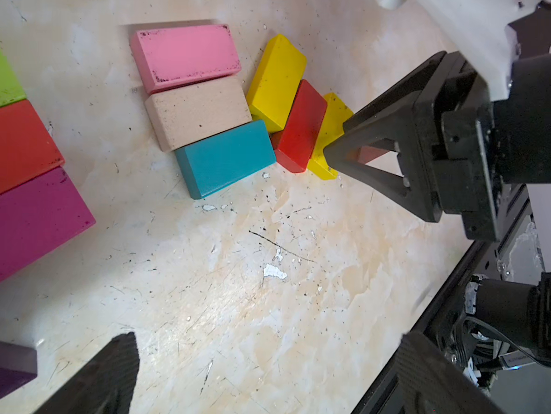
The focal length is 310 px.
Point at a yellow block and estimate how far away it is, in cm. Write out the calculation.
Pixel: (281, 68)
Opposite edges: (254, 76), (296, 91)
Span in the image = sqrt((296 - 254)^2 + (91 - 76)^2) = 45 px
Physical span ≈ 3.3 cm
Distance from the camera = focal length * physical span / span in the image = 310 * 3.3 / 45 = 22.7 cm
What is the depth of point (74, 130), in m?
0.156
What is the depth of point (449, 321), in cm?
34.4
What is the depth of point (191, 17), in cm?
20.1
